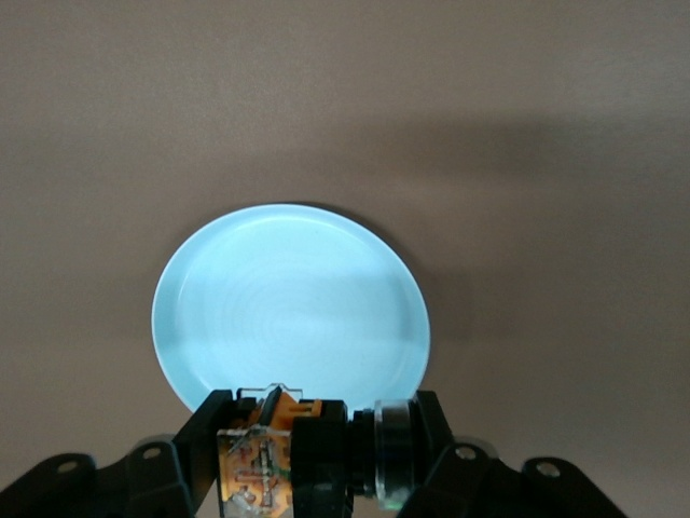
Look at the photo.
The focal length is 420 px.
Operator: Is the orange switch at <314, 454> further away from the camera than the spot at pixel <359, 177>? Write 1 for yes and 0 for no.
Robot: 0
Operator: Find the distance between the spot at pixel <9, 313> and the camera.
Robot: roughly 304 mm
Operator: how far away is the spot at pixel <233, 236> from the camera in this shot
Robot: roughly 270 mm
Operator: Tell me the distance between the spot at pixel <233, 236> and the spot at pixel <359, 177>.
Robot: roughly 90 mm
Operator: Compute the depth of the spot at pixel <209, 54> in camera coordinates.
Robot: roughly 243 mm
